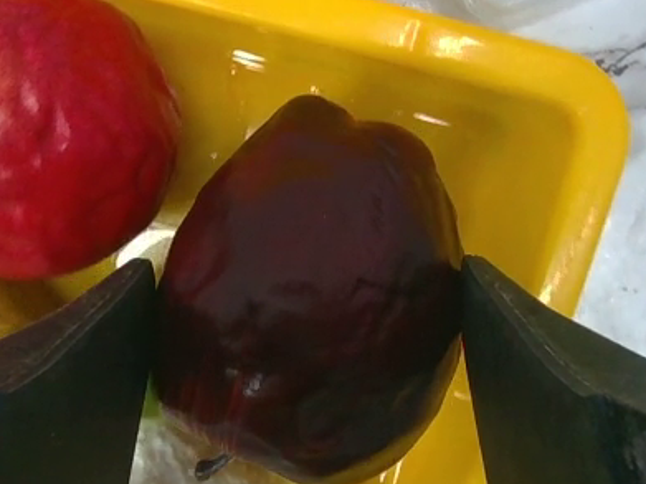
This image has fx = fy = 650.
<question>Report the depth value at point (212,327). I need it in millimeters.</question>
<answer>~124 millimeters.</answer>
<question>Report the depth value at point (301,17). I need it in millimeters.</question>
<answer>~134 millimeters.</answer>
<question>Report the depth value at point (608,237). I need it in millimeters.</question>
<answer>~199 millimeters.</answer>
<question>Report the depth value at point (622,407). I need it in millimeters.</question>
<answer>~65 millimeters.</answer>
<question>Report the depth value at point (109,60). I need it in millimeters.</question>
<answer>~141 millimeters.</answer>
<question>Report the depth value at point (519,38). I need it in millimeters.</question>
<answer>~131 millimeters.</answer>
